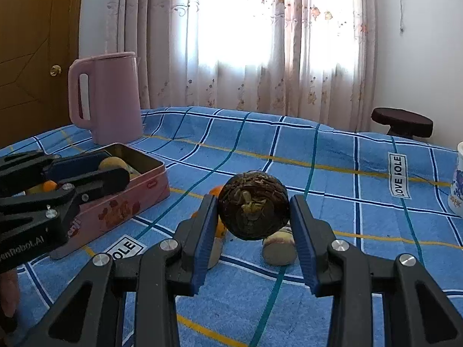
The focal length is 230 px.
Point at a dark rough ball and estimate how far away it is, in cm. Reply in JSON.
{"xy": [252, 201], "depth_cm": 10.7}
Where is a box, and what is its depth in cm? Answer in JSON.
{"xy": [101, 215], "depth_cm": 21.2}
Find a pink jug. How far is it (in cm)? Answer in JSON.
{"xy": [116, 121], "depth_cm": 47.2}
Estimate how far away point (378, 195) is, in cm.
30.7
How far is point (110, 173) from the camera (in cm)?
13.3
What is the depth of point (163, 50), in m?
1.04
